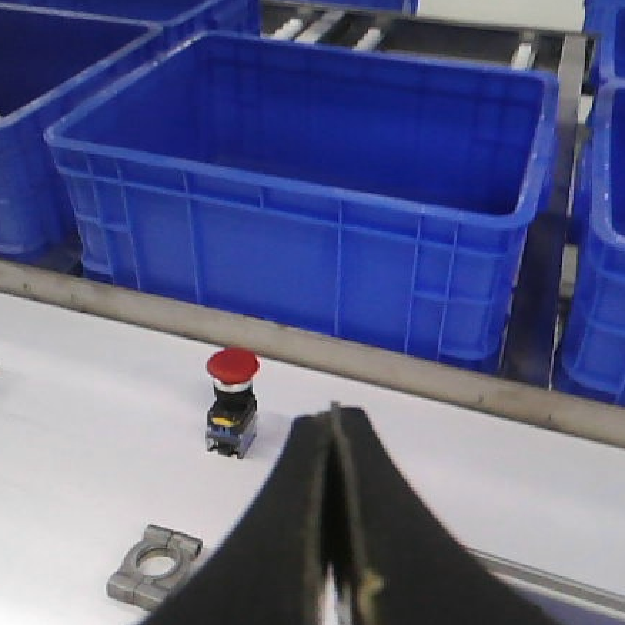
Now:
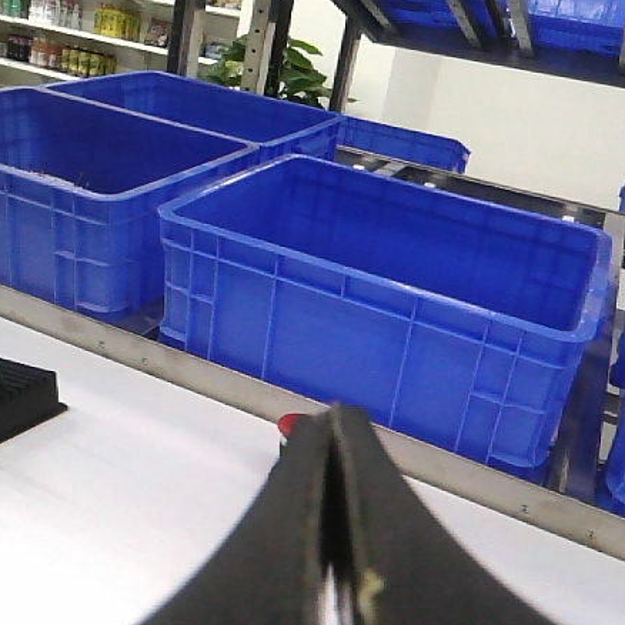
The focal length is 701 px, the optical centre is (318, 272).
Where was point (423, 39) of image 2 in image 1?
out of view
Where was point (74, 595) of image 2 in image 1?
[11, 586]
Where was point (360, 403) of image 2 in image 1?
[303, 316]
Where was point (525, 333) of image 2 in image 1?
[460, 225]
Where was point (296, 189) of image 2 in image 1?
[213, 74]
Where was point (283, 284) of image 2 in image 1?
[197, 202]
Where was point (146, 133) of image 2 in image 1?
[36, 30]
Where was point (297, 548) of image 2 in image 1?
on the gripper
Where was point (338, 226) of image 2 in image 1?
[267, 109]
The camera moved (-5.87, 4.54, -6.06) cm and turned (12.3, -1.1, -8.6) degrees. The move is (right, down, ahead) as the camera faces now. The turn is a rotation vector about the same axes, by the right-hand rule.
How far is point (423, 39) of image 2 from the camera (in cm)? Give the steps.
In image 1: out of view, so can't triangulate
Depth by eye ≈ 246.6 cm
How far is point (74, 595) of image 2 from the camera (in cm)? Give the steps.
In image 1: (11, 586)
Lens distortion: small
With the camera's turn undone = (11, 586) rotated by (-12.3, 1.1, 8.6) degrees = (-70, 727)
Parallax in x = -70 - 74 = -144 px
Pixels from centre = -70 - 318 = -388 px
Depth = (focal length · move right - pixels from centre · move ahead) / parallax = (701 · (-5.87) - (-388) · (-6.06)) / (-144) = (-4114.87 - 2351.28) / (-144) = -6466.15 / (-144) = 44.9 cm
